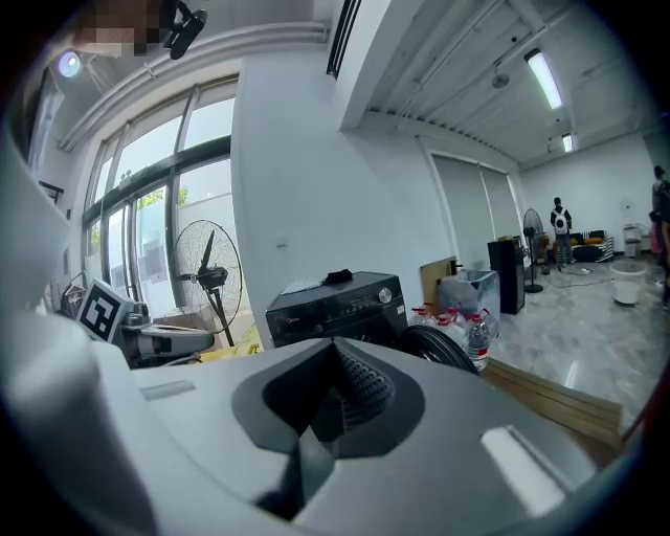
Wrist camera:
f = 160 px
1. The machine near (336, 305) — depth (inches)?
24.7 inches
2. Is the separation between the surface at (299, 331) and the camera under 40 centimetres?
No
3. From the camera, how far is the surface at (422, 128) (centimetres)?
167.0 centimetres
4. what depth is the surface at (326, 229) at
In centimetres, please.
143.6 centimetres
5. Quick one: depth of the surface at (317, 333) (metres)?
0.601 metres
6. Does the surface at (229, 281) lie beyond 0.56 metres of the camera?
Yes
